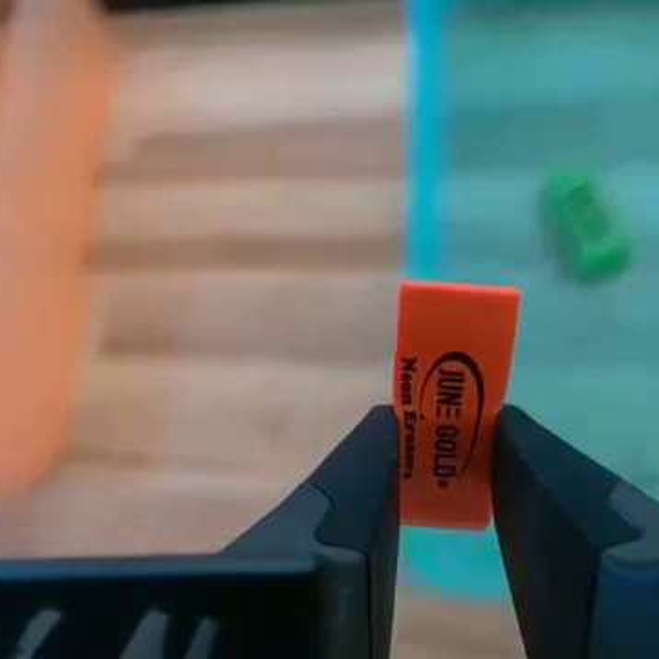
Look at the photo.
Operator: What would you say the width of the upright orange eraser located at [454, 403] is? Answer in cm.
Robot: 1.8 cm.
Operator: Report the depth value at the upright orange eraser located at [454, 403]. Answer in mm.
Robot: 97 mm.
